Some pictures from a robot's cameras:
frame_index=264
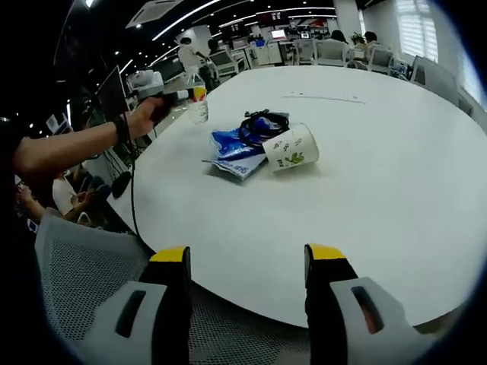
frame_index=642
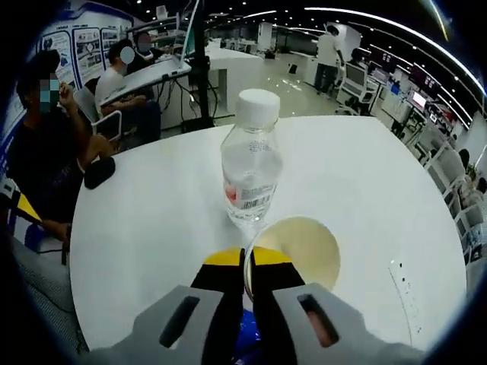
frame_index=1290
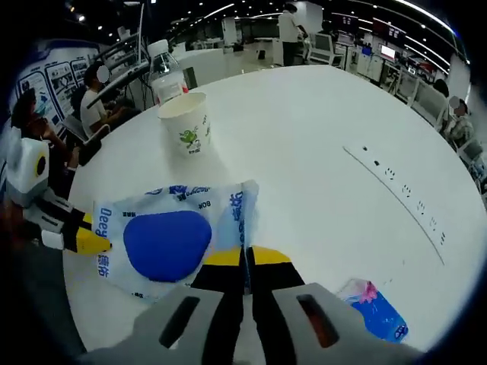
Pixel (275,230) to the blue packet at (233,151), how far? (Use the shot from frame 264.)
Straight-line distance, pixel (275,230) to the blue packet at (233,151): 7.0 inches.
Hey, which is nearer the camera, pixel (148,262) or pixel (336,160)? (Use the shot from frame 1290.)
Between pixel (148,262) and pixel (336,160), the one more in the foreground is pixel (148,262).
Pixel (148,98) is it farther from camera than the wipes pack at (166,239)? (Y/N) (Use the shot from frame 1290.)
Y
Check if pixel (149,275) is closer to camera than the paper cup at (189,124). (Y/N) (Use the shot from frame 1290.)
Y
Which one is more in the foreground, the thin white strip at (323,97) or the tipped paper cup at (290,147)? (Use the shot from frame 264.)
Of the tipped paper cup at (290,147) and the thin white strip at (323,97), the one nearer the lens is the tipped paper cup.
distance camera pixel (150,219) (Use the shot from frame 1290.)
The distance between the lens and pixel (150,219) is 6.2 inches.
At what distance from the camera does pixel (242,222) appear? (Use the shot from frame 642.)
The z-distance from the camera to pixel (242,222) is 8.1 inches.
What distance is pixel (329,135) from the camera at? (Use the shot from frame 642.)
The distance from the camera to pixel (329,135) is 15.7 inches.
